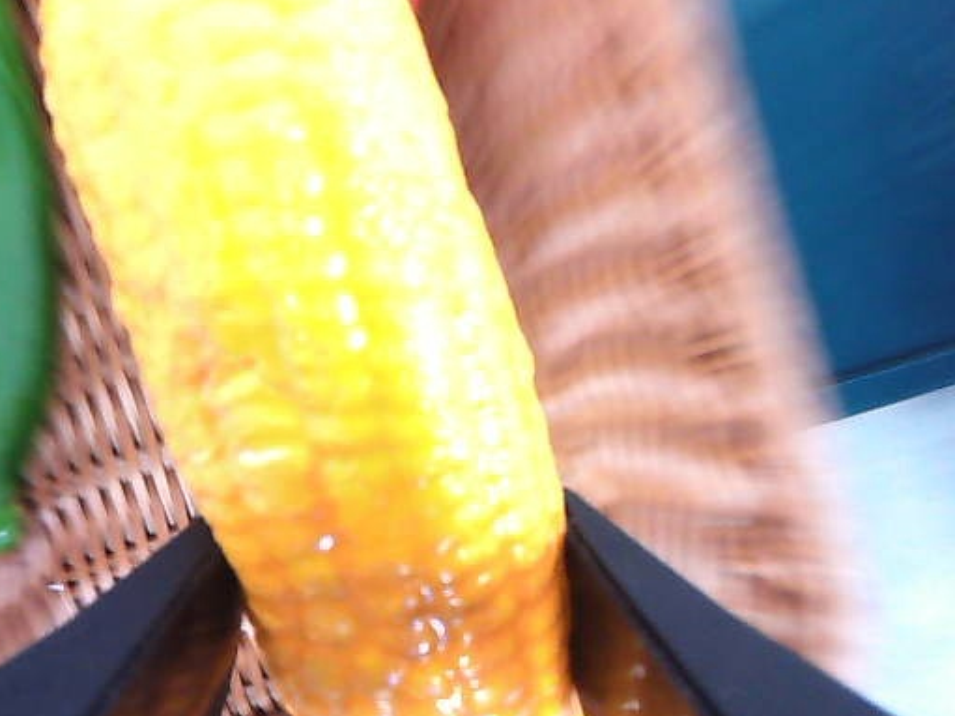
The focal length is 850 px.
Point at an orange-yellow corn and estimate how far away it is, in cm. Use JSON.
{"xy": [245, 100], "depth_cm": 7.8}
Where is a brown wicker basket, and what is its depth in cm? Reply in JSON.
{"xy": [610, 150], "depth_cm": 18.1}
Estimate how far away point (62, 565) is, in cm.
20.2
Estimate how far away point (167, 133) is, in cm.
8.0
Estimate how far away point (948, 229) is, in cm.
24.7
